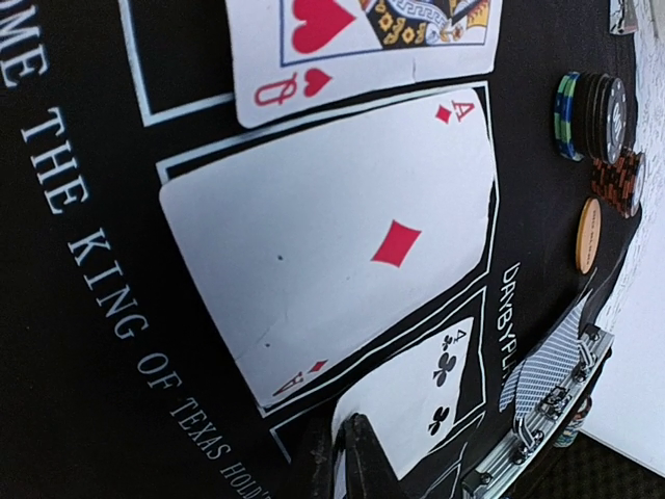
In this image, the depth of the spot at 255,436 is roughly 8.6 cm.
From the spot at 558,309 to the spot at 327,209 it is 19.7 cm.
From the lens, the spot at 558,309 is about 19.5 cm away.
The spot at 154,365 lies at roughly 6.2 cm from the camera.
